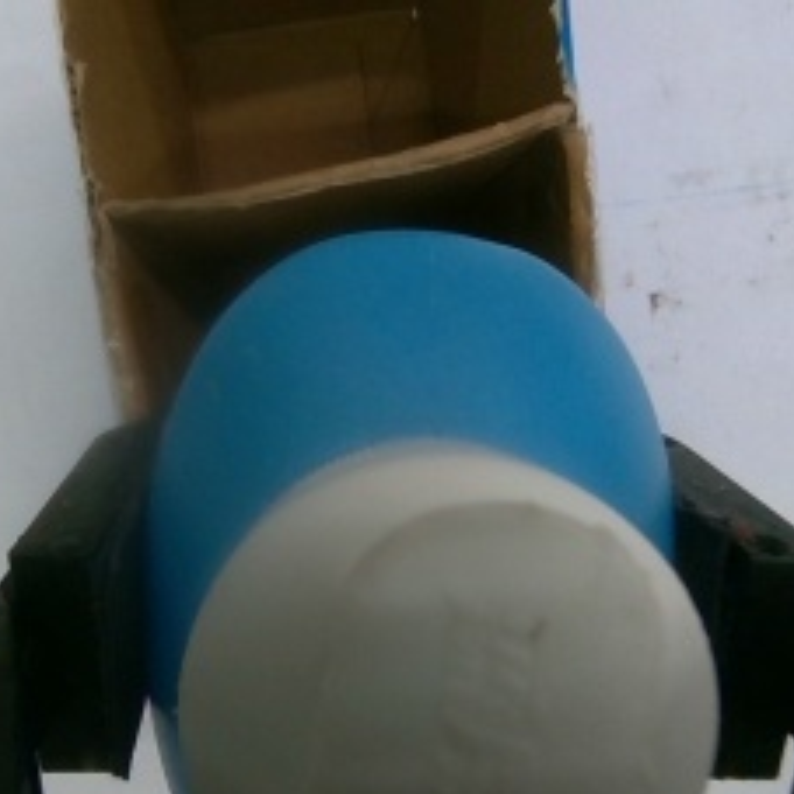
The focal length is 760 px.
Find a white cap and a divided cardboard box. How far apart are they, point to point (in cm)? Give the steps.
White cap: at (449, 680), depth: about 5.5 cm
Divided cardboard box: at (295, 120), depth: about 30.6 cm
Difference in the image plane: about 14.1 cm
Depth difference = 30.6 - 5.5 = 25.1 cm
Distance = sqrt(difference in the image plane^2 + depth difference^2) = sqrt(14.1^2 + 25.1^2) = 28.8 cm
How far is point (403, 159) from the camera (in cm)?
15.4
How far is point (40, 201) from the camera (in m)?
0.323
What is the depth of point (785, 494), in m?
0.316
